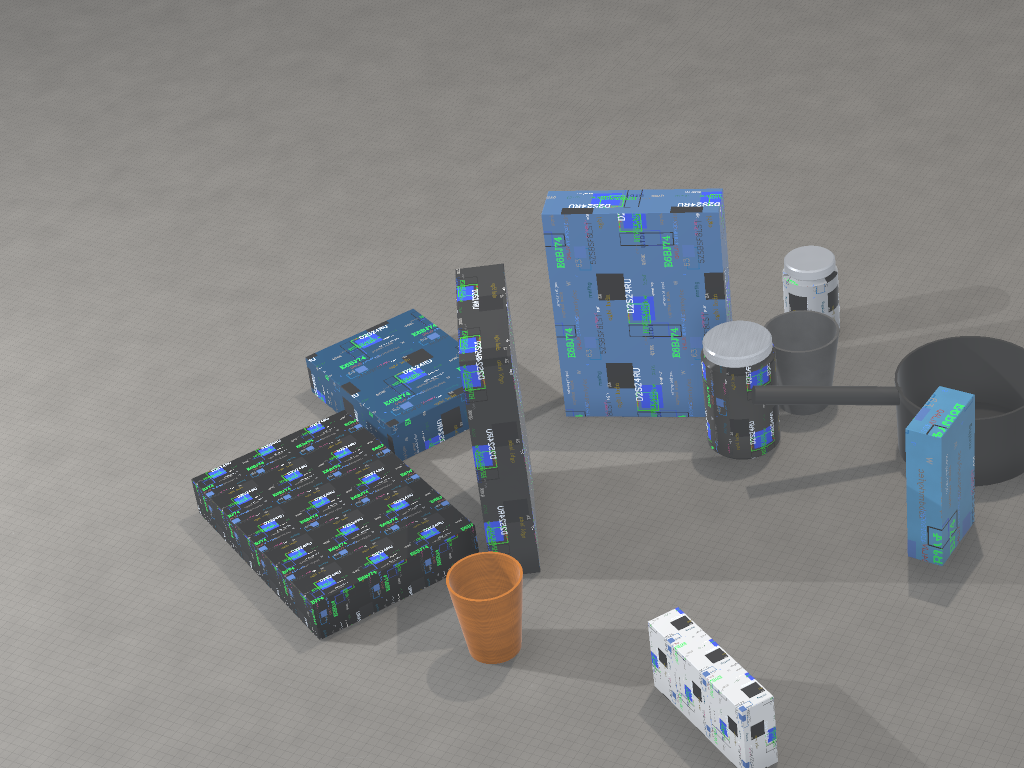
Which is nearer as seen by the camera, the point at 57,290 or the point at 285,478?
the point at 285,478

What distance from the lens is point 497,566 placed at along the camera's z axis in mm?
2422

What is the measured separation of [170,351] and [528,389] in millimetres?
508

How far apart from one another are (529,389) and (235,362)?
408 millimetres

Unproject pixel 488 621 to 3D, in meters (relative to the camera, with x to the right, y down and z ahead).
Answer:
(-0.025, 0.250, 2.373)

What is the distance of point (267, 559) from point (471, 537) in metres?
0.23

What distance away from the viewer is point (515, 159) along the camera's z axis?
3337mm

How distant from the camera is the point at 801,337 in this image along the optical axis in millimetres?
2745

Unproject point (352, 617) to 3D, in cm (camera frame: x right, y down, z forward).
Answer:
(-17.6, 25.8, 249.4)

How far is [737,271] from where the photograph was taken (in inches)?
118.54

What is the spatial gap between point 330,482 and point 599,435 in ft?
1.11

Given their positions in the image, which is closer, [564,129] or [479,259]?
[479,259]

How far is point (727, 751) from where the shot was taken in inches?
88.70

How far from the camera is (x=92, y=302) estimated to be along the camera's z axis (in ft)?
10.29

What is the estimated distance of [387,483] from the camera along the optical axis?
103.11 inches

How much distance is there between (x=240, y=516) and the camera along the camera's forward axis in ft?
8.53

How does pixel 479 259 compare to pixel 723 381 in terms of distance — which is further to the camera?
pixel 479 259
